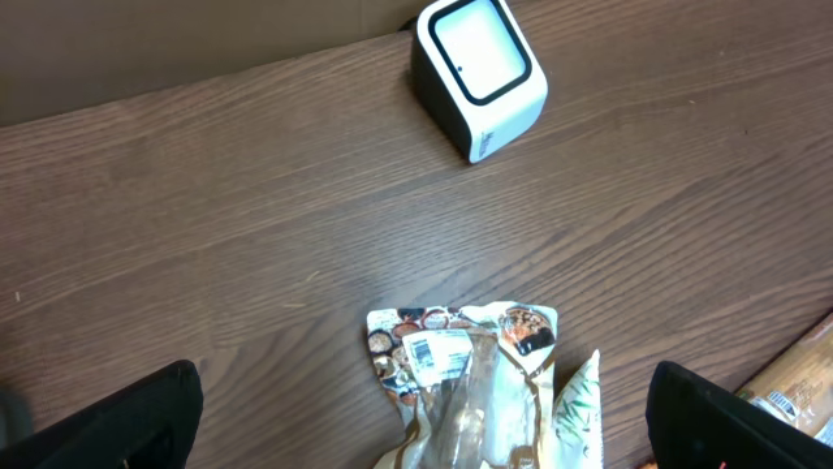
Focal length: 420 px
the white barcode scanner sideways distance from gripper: right 5.0 cm
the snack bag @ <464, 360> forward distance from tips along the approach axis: 17.0 cm
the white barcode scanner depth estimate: 35.0 cm
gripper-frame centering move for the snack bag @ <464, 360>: right 3.4 cm, down 14.8 cm
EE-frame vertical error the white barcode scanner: up 3.6 cm
